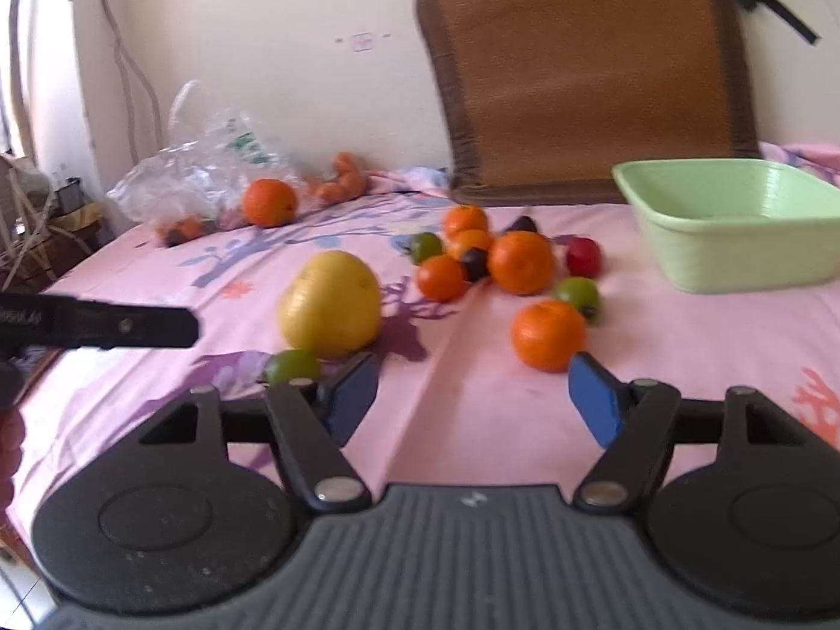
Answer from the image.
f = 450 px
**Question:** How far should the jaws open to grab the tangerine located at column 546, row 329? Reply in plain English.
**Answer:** Roughly 3.8 cm.

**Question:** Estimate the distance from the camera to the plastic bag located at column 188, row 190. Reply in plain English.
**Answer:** About 55.6 cm.

